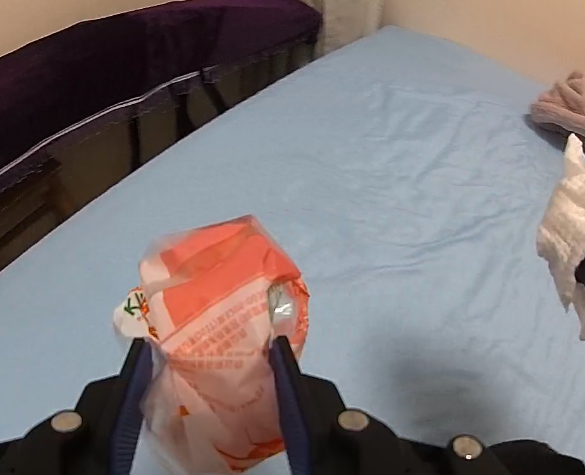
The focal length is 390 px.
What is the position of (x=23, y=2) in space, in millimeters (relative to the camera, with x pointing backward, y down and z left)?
(-622, -575, 591)

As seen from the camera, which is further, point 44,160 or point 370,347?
point 44,160

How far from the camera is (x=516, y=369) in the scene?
0.392m

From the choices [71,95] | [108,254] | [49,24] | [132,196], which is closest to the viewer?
[108,254]

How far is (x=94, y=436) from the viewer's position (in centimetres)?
6.7

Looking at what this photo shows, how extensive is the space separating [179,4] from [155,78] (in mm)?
251

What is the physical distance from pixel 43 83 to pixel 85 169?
0.485 meters

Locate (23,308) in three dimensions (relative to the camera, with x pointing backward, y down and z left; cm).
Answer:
(-42.3, 9.6, 35.8)

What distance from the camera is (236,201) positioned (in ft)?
1.810

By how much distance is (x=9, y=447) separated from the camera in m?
0.060

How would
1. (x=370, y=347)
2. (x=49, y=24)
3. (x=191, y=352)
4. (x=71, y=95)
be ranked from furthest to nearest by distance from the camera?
(x=49, y=24)
(x=71, y=95)
(x=370, y=347)
(x=191, y=352)

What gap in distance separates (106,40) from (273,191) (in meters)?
0.483

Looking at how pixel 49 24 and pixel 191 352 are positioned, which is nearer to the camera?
pixel 191 352

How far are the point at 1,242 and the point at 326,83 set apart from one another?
937mm

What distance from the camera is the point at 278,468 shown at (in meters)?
0.323

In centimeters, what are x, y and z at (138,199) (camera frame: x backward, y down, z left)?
(-55.7, -6.0, 23.3)

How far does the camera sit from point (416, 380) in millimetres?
386

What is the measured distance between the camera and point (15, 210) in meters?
0.713

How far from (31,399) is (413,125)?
0.747 meters

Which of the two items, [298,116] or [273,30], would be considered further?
[273,30]

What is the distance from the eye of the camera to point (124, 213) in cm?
53.7

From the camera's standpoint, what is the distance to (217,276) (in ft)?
0.359

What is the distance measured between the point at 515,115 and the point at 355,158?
0.464 metres
